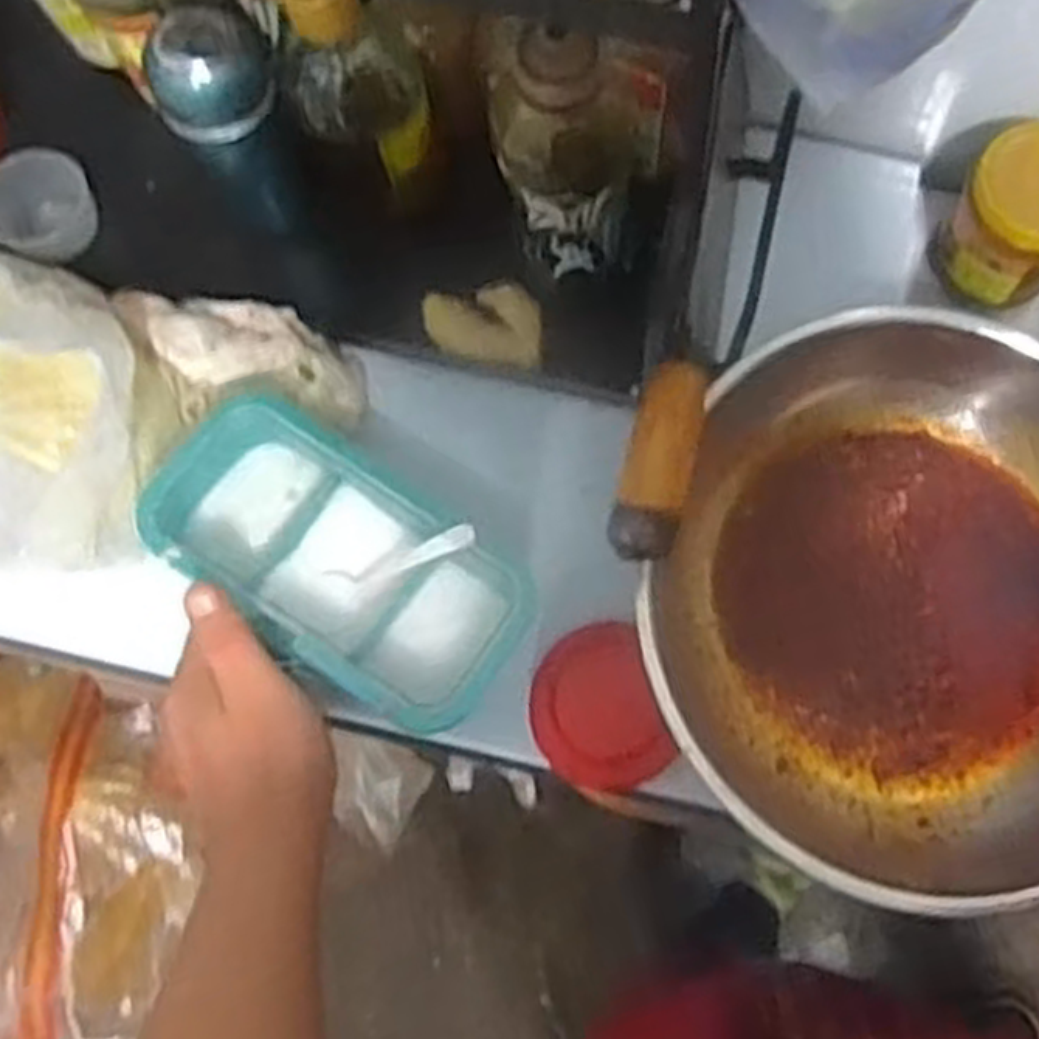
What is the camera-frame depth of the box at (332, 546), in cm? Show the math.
Edges: (176, 445), (490, 683)
Physical span parallel to the image plane ≈ 19.7 cm
Span in pixels = √((490 - 176)² + (683 - 445)²) = 394 px
Focal length ≈ 1210 px
Distance from the camera = focal length · physical span / span in pixels = 1210 · 19.7 / 394 = 60.5 cm
